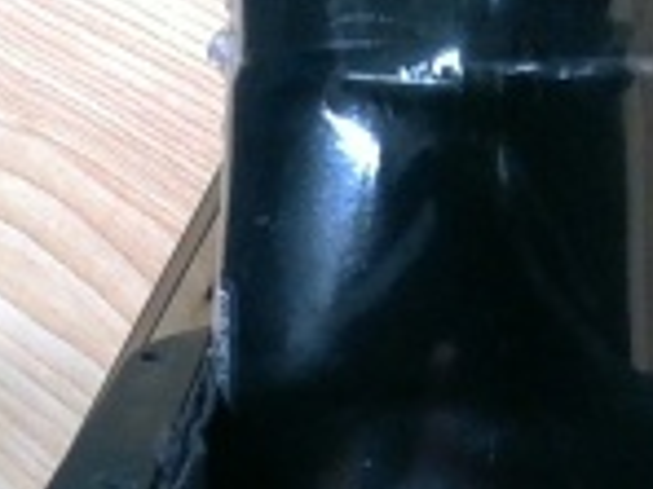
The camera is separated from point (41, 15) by 11.0in.
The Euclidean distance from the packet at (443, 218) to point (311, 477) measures 0.9in.
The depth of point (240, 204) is 3.2in.
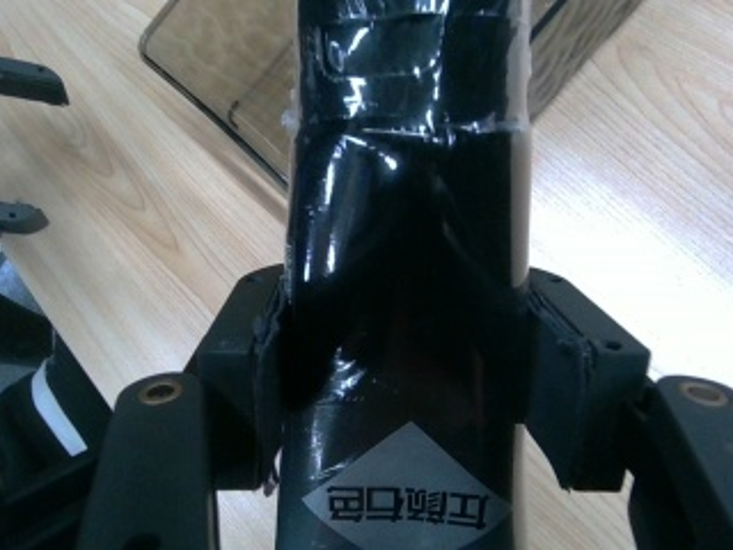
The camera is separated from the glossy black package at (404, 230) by 3.0in.
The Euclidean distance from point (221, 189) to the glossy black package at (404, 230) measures 9.8in.
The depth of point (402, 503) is 3.1in.
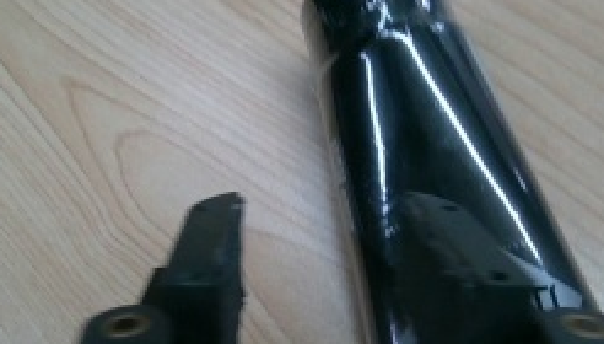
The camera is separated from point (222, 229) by 3.4in.
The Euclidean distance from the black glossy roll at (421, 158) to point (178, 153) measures 3.1in.
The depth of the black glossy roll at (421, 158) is 4.3in.
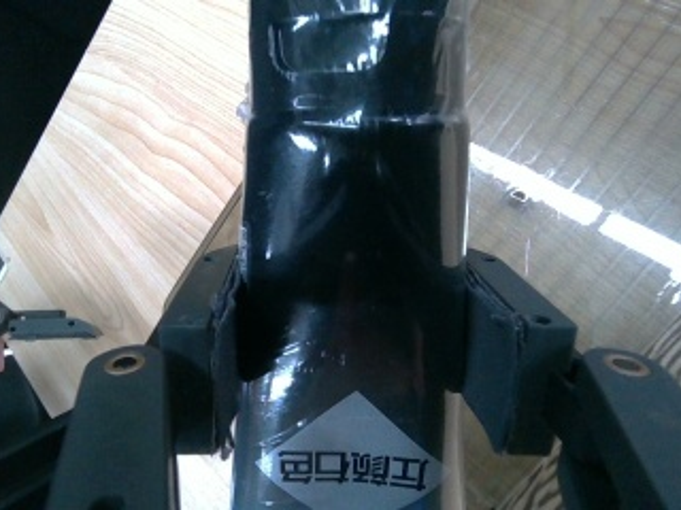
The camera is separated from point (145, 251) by 12.0in.
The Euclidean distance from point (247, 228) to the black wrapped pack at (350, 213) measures 0.7in.
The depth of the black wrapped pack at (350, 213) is 3.0in.
